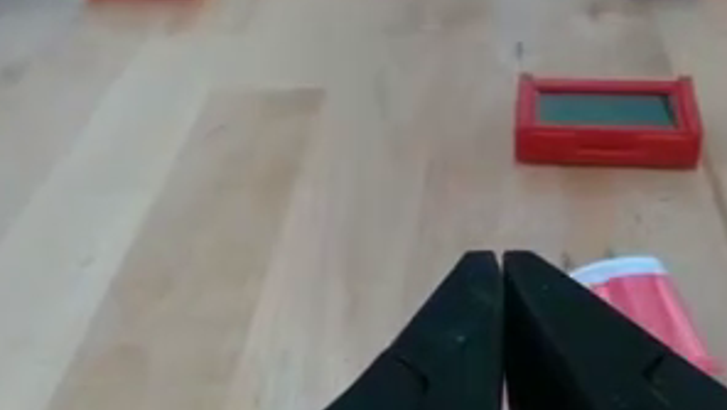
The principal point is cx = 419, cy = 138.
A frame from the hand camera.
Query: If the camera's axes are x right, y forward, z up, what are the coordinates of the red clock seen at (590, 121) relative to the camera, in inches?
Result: 2.3, 10.8, 0.2
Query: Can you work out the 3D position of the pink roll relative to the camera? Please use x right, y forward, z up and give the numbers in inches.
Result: 2.0, 7.5, -1.3
